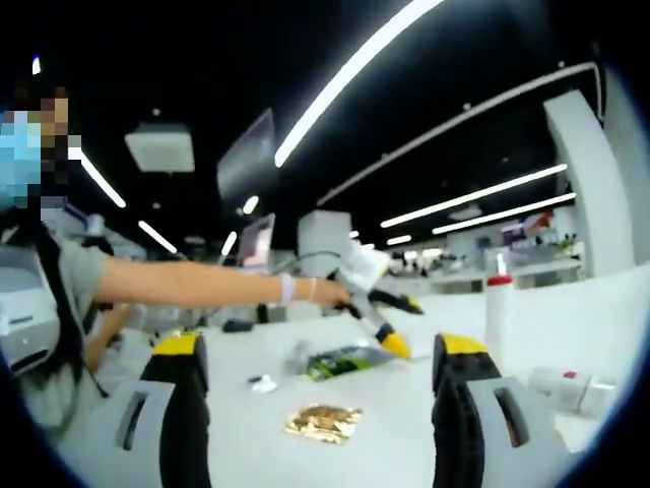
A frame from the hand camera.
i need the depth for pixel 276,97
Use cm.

201.6 centimetres

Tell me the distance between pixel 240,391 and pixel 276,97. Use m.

2.624 metres

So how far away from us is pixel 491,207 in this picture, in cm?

399.0 centimetres

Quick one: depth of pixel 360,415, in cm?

16.7 centimetres

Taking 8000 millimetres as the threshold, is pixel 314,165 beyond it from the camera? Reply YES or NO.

NO

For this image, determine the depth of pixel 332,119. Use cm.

251.7 centimetres

